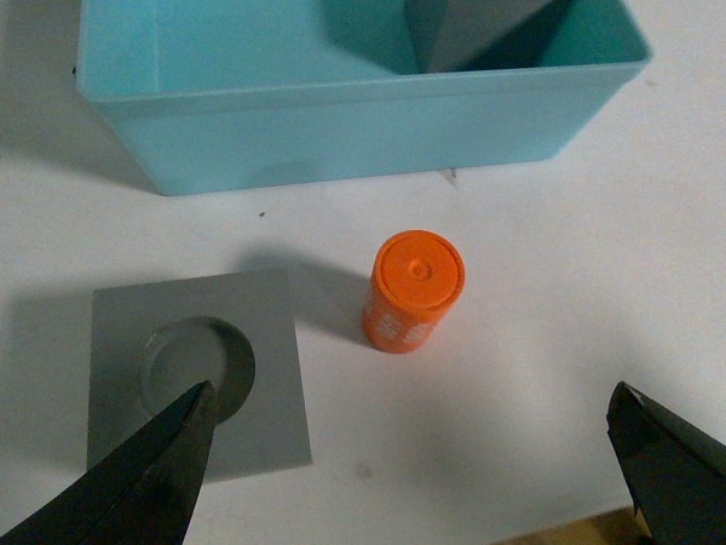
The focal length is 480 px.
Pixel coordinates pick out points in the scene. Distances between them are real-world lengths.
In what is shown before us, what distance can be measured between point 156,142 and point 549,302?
0.864ft

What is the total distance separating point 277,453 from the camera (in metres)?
0.20

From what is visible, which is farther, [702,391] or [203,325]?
[702,391]

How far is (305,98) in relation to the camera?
0.825 ft

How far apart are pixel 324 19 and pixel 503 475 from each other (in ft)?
1.21

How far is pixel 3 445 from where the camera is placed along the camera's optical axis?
0.854 feet

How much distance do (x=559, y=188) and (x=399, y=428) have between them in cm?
21.5

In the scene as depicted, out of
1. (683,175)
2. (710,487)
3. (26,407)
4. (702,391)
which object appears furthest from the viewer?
(683,175)

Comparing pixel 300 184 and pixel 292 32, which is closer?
pixel 300 184

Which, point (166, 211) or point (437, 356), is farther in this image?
point (166, 211)

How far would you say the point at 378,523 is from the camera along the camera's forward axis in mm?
261

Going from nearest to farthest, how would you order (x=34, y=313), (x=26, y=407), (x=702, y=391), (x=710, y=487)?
(x=710, y=487)
(x=26, y=407)
(x=34, y=313)
(x=702, y=391)

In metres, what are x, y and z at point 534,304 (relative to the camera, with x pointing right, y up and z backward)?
(0.115, -0.022, -0.324)

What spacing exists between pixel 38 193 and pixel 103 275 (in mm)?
80

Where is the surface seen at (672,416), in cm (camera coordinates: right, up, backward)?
(5.6, -2.6, -8.7)

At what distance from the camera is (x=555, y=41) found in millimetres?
349

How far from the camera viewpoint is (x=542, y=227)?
13.75 inches

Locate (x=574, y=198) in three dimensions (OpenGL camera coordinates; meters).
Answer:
(0.158, 0.055, -0.363)

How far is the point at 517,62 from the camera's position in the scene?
365 mm

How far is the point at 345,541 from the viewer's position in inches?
10.07

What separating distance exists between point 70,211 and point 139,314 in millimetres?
153

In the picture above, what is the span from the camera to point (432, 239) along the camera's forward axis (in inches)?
9.40

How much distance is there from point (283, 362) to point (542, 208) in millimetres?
235
